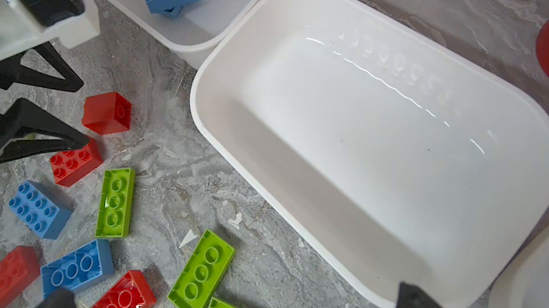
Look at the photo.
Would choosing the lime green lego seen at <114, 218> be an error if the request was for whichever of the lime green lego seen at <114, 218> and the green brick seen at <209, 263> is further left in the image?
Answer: no
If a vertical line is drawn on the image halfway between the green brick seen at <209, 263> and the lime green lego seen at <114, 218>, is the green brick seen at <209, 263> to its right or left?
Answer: right
